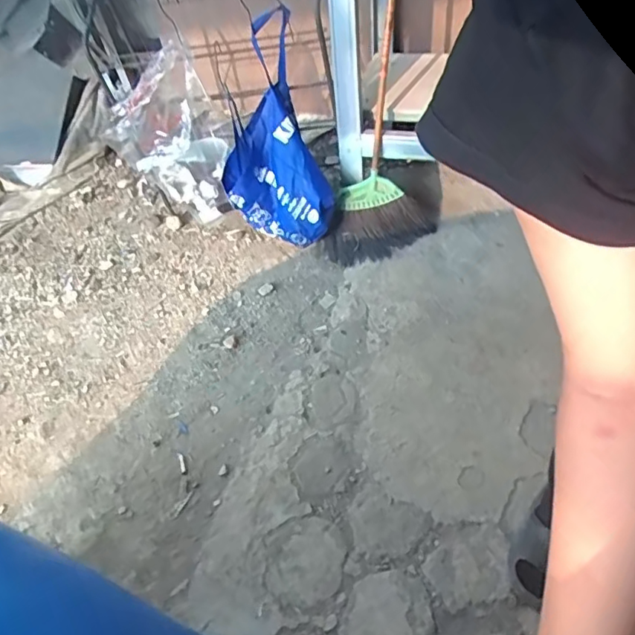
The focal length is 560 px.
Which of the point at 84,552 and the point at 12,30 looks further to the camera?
the point at 12,30

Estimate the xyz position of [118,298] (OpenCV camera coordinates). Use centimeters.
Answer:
(-66.1, -6.3, 187.8)

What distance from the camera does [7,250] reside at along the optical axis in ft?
6.590

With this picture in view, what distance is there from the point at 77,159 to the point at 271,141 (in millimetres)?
994

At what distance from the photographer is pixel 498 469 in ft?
4.202

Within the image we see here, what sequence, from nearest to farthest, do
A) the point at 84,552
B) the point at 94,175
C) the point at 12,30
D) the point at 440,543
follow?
the point at 440,543 → the point at 84,552 → the point at 12,30 → the point at 94,175

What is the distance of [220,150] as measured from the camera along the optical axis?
1.687m

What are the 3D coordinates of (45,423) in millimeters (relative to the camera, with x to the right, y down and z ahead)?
(-763, 298, 1589)

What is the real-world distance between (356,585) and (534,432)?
0.538 meters

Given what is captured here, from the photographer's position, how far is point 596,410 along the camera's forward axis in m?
0.408

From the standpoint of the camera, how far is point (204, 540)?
4.353 ft

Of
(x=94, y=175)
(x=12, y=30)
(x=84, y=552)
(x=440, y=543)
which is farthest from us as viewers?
(x=94, y=175)

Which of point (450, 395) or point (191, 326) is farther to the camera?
point (191, 326)

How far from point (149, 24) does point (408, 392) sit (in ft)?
5.037

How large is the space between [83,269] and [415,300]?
1.154 meters

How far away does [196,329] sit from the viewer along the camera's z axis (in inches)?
68.73

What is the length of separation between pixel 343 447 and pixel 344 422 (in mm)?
65

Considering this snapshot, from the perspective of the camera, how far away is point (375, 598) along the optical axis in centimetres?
114.5

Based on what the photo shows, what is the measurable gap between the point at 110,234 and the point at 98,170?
1.069ft

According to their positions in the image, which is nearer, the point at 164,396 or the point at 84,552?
the point at 84,552

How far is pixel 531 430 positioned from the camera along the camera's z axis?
132.3cm

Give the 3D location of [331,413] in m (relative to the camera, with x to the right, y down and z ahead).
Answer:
(0.037, 0.245, 1.435)

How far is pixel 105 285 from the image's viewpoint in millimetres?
1915
